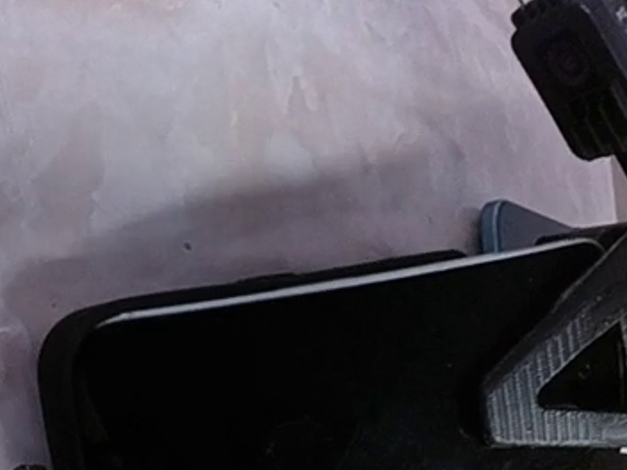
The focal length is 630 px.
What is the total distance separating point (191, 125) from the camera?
0.155 m

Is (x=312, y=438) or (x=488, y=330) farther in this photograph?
(x=488, y=330)

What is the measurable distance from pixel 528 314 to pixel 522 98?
19.4 cm

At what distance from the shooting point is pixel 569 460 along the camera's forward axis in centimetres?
15.3

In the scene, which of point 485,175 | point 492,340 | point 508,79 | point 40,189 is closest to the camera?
point 40,189

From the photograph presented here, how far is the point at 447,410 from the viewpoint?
0.140 m

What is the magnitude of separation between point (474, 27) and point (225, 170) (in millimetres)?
181

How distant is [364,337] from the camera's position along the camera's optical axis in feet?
0.437

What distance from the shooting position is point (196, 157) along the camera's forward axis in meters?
0.155

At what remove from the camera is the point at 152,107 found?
0.148 m

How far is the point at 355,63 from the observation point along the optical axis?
0.690 feet

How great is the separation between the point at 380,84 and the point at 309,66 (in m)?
0.037

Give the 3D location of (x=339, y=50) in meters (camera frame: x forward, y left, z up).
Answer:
(0.205, -0.009, 0.062)

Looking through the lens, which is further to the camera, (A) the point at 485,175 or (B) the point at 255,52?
(A) the point at 485,175

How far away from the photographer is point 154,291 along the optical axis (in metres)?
0.140

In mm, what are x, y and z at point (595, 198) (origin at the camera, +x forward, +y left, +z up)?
(375, -181, 21)

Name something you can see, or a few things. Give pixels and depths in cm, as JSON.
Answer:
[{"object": "black phone case", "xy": [65, 378], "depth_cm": 10.9}]

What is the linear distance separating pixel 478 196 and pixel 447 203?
0.086ft
